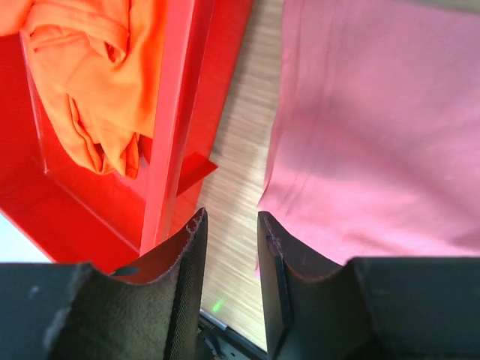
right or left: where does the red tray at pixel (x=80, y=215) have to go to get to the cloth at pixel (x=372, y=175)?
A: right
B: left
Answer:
A
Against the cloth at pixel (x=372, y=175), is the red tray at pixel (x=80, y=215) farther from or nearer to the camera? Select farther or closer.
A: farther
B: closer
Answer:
A
